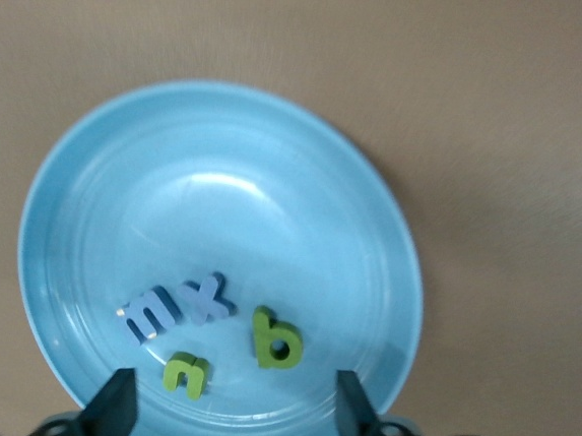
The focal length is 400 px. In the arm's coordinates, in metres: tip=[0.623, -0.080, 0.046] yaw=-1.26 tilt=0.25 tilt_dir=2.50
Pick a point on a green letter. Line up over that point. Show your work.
Green letter: pixel (278, 340)
Where the gripper would land: (255, 352)
Offset right in the image ≈ 0.011 m
Offset up in the image ≈ 0.005 m
Image right, in the arm's axes = (cos(yaw), sin(yaw)) = (cos(-1.26), sin(-1.26)) = (0.306, -0.952)
Image up, in the arm's axes = (-sin(yaw), cos(yaw)) = (0.952, 0.306)
Move = offset right × image right + offset up × image up = 0.011 × (0.306, -0.952) + 0.005 × (0.952, 0.306) = (0.008, -0.009) m
Goal = tip + move = (0.623, -0.080) + (0.008, -0.009) = (0.631, -0.089) m
Length of the move = √(0.008² + (-0.009)²) = 0.012 m
Lined up to begin with (within 0.02 m)? 0.012 < 0.02, so yes
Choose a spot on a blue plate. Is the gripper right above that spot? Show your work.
Blue plate: pixel (188, 180)
Where the gripper would land: (255, 352)
Offset right in the image ≈ -0.033 m
Offset up in the image ≈ 0.087 m
Image right, in the arm's axes = (cos(yaw), sin(yaw)) = (cos(-1.26), sin(-1.26)) = (0.306, -0.952)
Image up, in the arm's axes = (-sin(yaw), cos(yaw)) = (0.952, 0.306)
Move = offset right × image right + offset up × image up = -0.033 × (0.306, -0.952) + 0.087 × (0.952, 0.306) = (0.073, 0.058) m
Goal = tip + move = (0.623, -0.080) + (0.073, 0.058) = (0.696, -0.022) m
Length of the move = √(0.073² + 0.058²) = 0.093 m
Lined up (within 0.02 m)? 0.093 ≥ 0.02, so no
